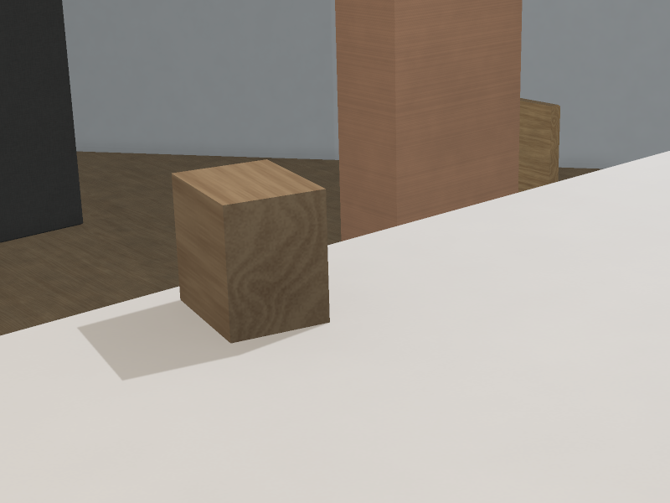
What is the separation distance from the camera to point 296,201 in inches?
12.39

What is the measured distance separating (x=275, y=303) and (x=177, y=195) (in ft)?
0.140

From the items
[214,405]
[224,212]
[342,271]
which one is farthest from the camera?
[342,271]

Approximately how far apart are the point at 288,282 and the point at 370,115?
3.793 feet

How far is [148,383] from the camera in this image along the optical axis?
295 millimetres

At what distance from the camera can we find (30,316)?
2.563m

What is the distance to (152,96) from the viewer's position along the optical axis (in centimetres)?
385.4

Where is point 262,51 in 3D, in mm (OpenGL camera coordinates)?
(-220, 606, -3722)

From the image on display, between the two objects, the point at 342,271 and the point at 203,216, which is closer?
the point at 203,216

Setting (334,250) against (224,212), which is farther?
(334,250)

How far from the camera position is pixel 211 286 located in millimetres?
323

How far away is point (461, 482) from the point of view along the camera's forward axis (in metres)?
0.245

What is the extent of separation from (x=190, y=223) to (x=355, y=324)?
0.170 ft

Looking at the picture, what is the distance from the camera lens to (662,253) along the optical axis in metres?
0.376

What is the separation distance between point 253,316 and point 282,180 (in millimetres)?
37

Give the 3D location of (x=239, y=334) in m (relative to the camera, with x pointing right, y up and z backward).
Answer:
(-0.025, -0.021, -0.317)

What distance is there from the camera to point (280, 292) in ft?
1.049

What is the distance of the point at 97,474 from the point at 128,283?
8.279 feet

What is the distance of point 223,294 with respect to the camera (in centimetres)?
31.6

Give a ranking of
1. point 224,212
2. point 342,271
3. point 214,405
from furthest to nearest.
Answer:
1. point 342,271
2. point 224,212
3. point 214,405

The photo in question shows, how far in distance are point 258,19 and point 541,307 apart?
11.302 feet

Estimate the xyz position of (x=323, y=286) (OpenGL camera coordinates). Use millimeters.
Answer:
(-3, -9, -325)
